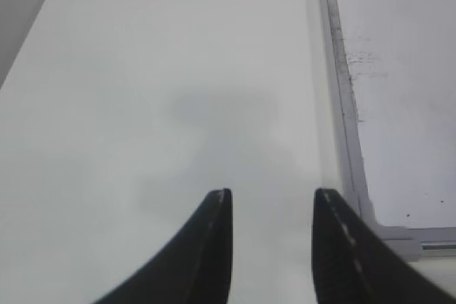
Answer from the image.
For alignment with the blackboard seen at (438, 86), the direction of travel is right.
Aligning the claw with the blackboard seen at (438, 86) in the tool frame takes 14.8 cm to the right and 4.3 cm down.
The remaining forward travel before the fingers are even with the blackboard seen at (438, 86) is 26.2 cm.
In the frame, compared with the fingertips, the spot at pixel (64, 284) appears lower.
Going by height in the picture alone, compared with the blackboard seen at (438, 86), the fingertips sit lower.
